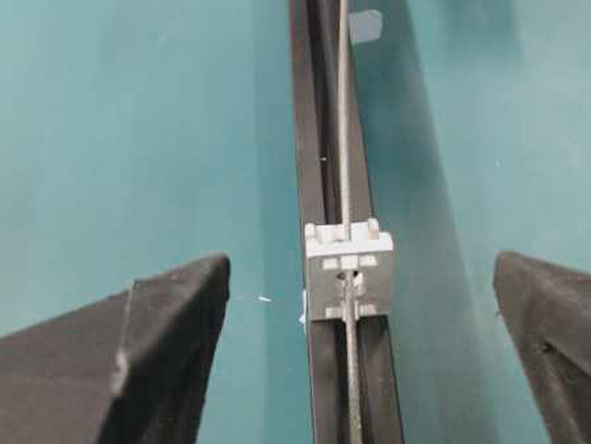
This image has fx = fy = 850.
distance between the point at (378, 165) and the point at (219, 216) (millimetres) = 56
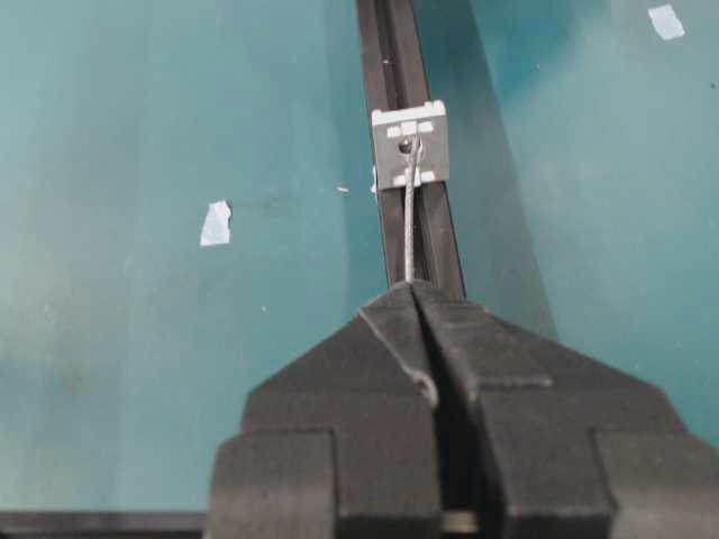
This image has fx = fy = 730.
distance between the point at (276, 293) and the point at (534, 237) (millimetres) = 86
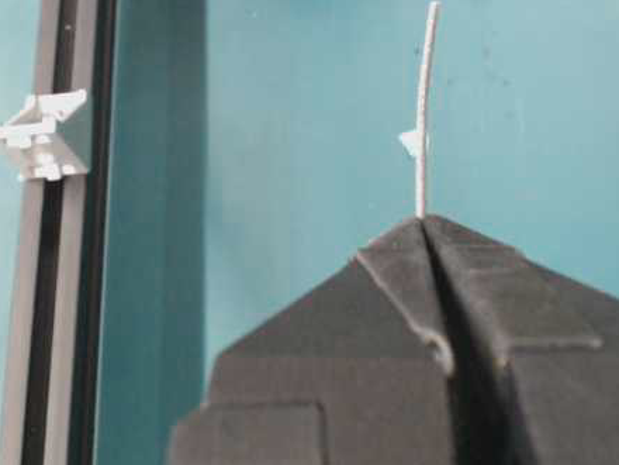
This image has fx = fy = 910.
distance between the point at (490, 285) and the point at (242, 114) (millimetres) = 225
